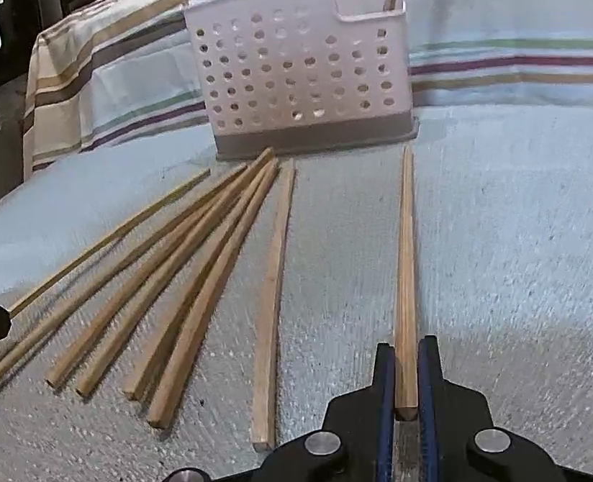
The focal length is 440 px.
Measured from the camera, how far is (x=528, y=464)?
0.06 meters

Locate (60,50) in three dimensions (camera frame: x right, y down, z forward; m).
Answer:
(-0.516, -0.382, 0.764)

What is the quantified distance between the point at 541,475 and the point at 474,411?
1.02 inches

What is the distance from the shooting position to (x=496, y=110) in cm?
36.9

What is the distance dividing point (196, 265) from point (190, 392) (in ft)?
0.29

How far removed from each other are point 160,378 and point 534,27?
1.614ft

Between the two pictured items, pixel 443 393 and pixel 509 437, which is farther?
pixel 443 393

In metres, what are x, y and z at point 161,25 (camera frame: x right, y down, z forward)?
(-0.223, -0.322, 0.600)

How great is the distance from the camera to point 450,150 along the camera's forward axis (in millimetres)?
306

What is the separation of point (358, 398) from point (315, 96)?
29.8 cm

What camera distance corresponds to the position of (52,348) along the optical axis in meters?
0.21

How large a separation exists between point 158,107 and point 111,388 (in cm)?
59.5

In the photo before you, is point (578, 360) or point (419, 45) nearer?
point (578, 360)

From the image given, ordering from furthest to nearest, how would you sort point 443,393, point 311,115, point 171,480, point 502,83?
point 502,83 > point 311,115 > point 443,393 > point 171,480

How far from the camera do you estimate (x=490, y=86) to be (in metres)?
0.46

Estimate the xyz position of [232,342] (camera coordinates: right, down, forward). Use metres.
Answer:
(-0.029, 0.042, 0.184)

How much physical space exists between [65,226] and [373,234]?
0.29 metres

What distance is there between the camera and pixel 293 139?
0.37m

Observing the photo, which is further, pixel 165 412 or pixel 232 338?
pixel 232 338

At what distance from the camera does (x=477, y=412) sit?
84mm

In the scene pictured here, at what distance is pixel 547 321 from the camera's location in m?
0.14

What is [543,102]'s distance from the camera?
441 mm

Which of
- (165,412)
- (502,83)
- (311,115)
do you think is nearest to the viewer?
(165,412)
